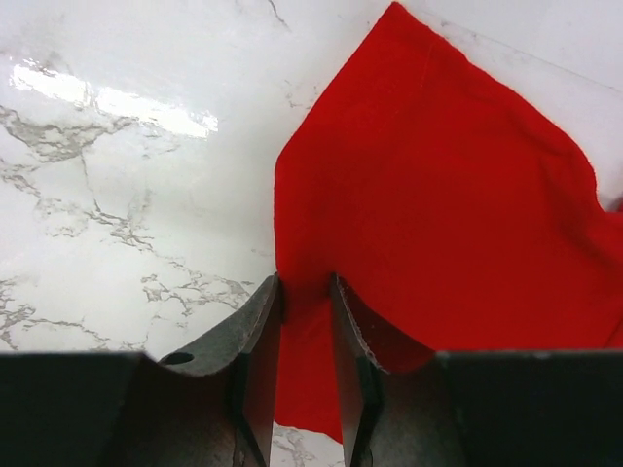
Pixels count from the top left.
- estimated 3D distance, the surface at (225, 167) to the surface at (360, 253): 2 in.
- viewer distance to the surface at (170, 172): 5 in.
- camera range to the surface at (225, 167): 5 in.
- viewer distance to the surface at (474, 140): 5 in.
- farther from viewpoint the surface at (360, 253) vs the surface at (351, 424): The surface at (360, 253).
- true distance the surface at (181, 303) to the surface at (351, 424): 4 in.
